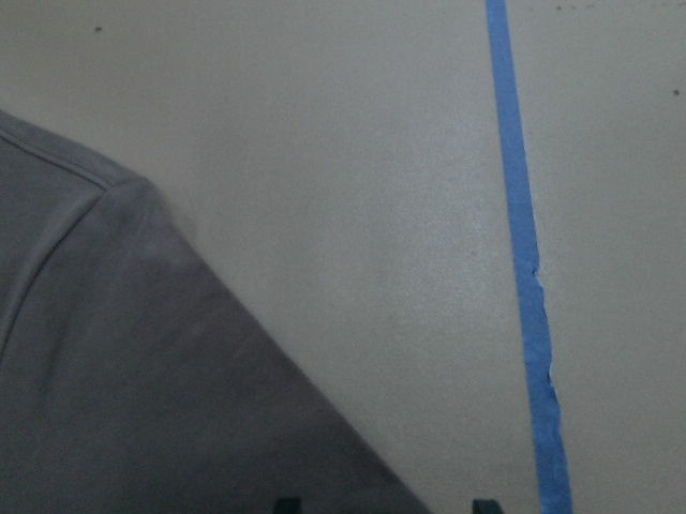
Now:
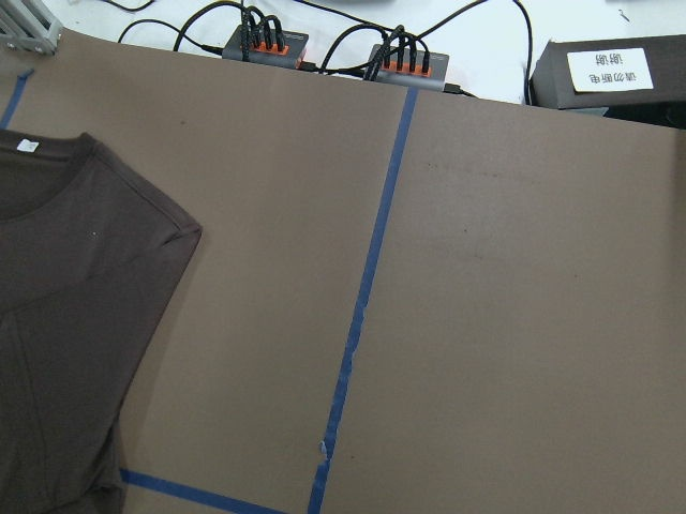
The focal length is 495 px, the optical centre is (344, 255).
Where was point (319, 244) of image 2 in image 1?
[398, 171]
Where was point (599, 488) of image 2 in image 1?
out of view
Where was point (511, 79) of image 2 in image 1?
out of view
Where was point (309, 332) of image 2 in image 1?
[426, 345]
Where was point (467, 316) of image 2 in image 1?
out of view
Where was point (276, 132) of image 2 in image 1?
[268, 16]
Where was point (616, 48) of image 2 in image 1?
out of view
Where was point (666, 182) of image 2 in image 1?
out of view
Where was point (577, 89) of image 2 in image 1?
out of view
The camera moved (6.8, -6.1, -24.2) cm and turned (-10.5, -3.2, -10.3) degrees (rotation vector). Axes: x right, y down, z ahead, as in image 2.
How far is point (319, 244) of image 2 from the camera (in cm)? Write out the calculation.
Same point in image 1: (398, 171)
Lens distortion: small
Without the rotation = (398, 171) rotated by (10.5, 3.2, 10.3) degrees = (453, 87)
Disparity in y = 87 - 244 = -157 px
Pixels from centre = 87 - 255 = -168 px
Depth = (focal length * move down - pixels from centre * move ahead) / disparity = (495 * (-6.1) - (-168) * (-24.2)) / (-157) = (-3019.5 - 4065.6) / (-157) = -7085.1 / (-157) = 45.1 cm
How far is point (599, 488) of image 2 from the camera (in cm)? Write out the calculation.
Same point in image 1: out of view, so can't triangulate
Depth ≈ 38.1 cm
